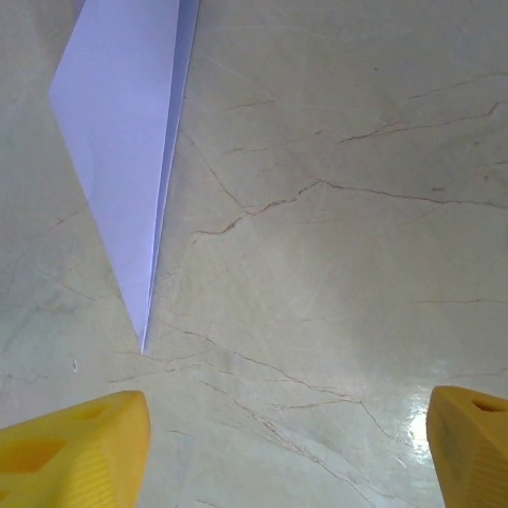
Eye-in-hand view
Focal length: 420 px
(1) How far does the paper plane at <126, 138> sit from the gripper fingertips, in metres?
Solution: 0.165
